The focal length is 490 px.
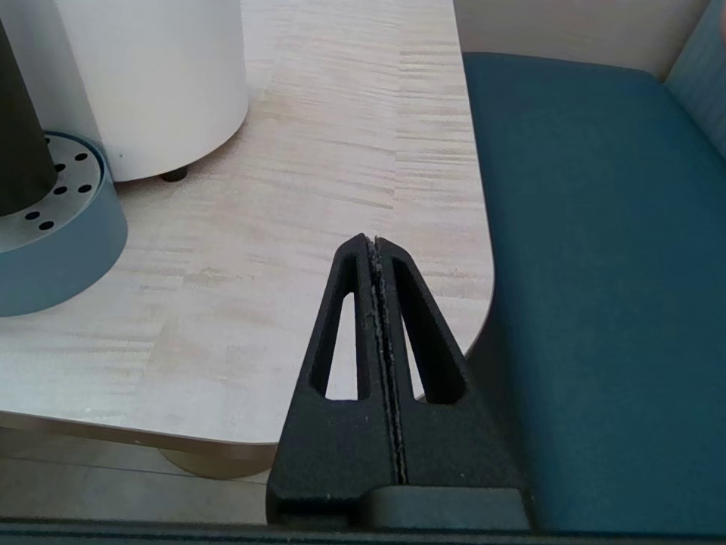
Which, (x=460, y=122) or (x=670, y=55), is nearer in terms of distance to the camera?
(x=460, y=122)

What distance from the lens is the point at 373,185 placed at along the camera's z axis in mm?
357

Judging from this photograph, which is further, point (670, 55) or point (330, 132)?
point (670, 55)

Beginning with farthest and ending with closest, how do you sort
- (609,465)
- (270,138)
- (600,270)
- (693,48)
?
1. (693,48)
2. (600,270)
3. (609,465)
4. (270,138)

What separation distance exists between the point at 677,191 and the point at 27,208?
0.929m

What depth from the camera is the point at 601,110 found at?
1021 millimetres

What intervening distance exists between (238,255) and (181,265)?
0.036 metres

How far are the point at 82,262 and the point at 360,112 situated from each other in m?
0.260

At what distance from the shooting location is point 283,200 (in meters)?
0.345

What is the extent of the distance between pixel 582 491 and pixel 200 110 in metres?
0.503

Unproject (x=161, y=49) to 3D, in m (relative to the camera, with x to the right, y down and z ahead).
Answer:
(-0.127, -0.140, 0.298)

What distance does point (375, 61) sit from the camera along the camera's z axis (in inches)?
19.71

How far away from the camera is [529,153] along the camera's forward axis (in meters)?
0.910

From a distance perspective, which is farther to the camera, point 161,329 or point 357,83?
point 357,83

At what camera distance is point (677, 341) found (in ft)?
2.105

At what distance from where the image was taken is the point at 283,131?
1.343 ft

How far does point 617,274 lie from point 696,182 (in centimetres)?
30.0

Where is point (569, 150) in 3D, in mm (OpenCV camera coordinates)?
(374, -223, 924)

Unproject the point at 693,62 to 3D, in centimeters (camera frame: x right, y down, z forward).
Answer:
(72.4, -46.3, 113.0)

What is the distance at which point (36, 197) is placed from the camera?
0.890 ft

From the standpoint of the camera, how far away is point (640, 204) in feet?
2.713

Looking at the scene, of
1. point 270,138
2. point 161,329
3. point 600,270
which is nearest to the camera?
point 161,329

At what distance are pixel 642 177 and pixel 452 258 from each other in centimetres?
71.9
